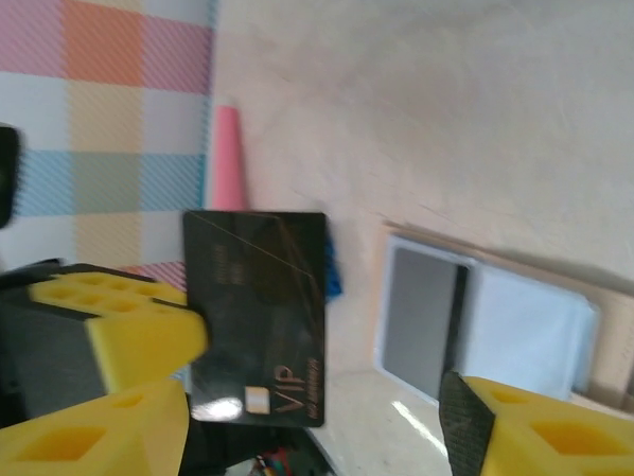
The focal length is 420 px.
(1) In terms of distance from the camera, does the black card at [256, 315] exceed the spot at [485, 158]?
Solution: no
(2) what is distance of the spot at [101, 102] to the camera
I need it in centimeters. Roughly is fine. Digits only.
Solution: 53
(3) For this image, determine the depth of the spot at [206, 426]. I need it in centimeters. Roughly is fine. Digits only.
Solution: 39
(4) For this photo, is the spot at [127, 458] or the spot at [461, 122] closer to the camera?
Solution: spot at [127, 458]
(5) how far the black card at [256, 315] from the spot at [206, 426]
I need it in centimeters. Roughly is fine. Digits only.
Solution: 29
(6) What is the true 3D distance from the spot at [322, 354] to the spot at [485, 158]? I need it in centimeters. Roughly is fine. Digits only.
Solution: 14
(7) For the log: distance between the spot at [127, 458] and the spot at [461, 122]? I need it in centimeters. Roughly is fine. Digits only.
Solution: 23
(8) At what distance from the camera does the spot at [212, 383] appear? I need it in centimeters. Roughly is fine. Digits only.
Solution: 16
